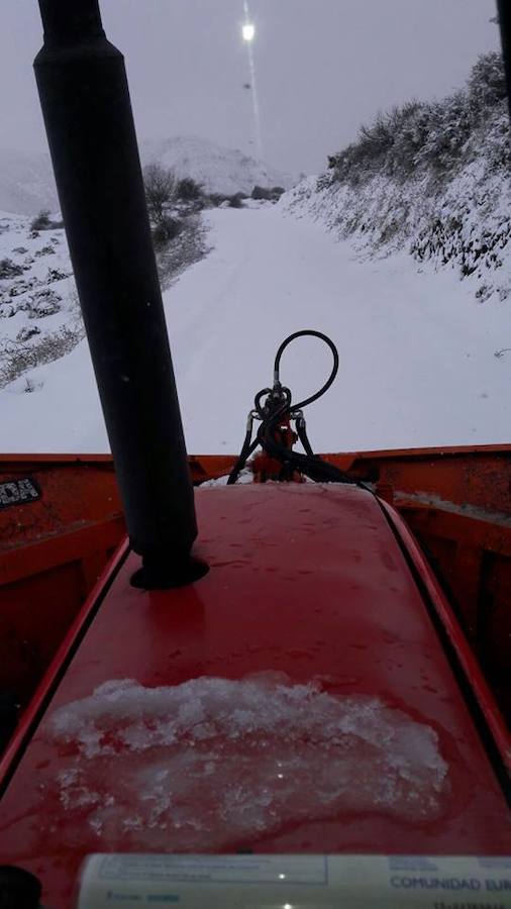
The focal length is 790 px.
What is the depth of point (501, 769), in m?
2.13
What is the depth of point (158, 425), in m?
2.19
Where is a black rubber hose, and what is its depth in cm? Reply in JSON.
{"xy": [332, 374], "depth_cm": 302.0}
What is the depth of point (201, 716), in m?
2.17
